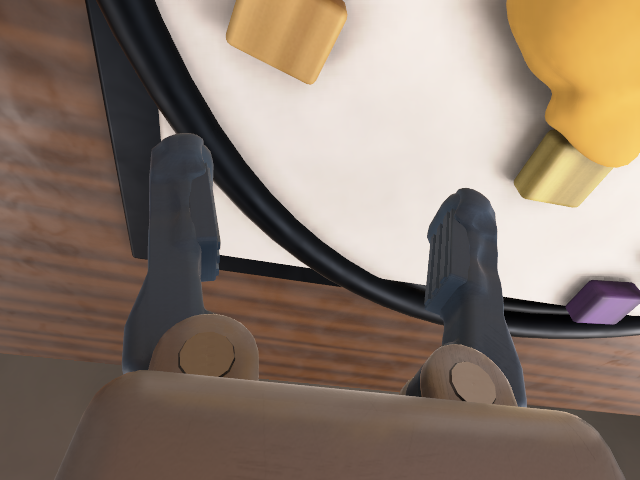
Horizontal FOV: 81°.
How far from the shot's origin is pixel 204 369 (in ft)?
0.203

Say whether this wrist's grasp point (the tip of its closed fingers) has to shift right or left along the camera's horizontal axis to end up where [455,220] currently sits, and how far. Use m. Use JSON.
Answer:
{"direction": "right", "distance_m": 0.037}

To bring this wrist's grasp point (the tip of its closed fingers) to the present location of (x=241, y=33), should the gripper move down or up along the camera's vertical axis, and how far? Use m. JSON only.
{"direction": "up", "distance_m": 0.107}

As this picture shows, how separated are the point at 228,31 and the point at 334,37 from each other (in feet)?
0.210

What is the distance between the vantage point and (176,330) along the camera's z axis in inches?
2.60

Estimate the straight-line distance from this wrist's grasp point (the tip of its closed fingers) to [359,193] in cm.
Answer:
22.5

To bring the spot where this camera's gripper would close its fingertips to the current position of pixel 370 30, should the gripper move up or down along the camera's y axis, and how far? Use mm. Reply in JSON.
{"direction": "up", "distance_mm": 123}

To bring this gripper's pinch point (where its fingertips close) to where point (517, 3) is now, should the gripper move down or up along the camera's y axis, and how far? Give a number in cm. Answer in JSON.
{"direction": "up", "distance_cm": 11.4}

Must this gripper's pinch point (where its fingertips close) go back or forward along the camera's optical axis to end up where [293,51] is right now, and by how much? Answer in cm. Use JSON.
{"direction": "forward", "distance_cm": 10.9}

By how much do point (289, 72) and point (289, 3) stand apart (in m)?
0.039

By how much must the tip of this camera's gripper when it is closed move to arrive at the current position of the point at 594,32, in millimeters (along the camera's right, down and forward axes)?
(138, -90, 69)

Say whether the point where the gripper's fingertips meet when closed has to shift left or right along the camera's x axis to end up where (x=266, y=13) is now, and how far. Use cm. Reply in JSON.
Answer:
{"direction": "left", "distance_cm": 3.4}

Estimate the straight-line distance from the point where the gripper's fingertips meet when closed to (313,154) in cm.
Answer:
20.0

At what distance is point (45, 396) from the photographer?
124.8 centimetres

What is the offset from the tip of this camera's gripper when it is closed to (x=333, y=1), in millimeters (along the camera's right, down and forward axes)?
(5, -122, 94)

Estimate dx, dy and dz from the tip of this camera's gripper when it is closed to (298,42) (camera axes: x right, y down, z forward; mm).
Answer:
(-16, -104, 105)

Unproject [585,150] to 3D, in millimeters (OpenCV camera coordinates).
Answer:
(191, -64, 267)

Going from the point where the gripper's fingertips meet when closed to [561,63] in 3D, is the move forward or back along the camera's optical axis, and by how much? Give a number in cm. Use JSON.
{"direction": "forward", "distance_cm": 9.0}

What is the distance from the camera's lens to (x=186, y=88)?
0.266m

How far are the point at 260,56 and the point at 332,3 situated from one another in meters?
0.053
